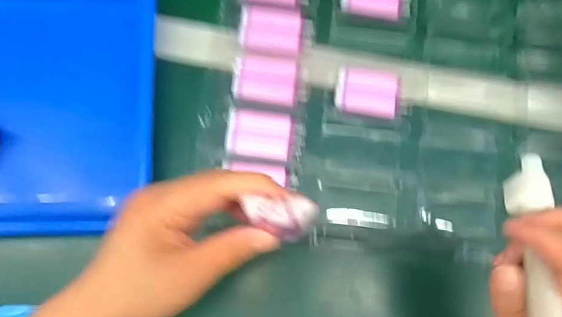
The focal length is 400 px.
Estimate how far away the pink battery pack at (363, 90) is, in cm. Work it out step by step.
Edges: (334, 93), (400, 93)
Actual size ~ 6.4 cm
Size in pixels = 400 - 334 = 66 px
Distance = focal length * actual size / size in pixels = 400 * 6.4 / 66 = 38.8 cm
